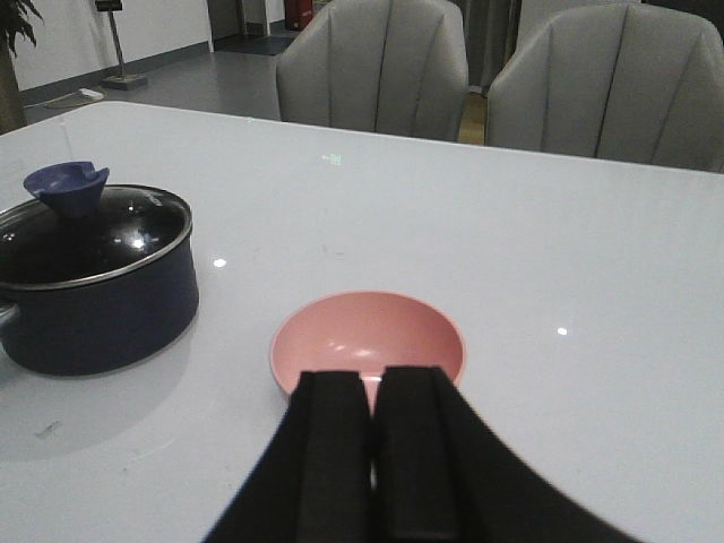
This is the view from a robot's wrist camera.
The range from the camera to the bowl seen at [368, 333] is 17.3 inches.
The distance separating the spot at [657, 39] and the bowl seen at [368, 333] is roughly 41.5 inches.
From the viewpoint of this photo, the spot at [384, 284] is 21.8 inches away.
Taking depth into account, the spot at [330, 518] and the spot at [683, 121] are 49.7 inches apart.
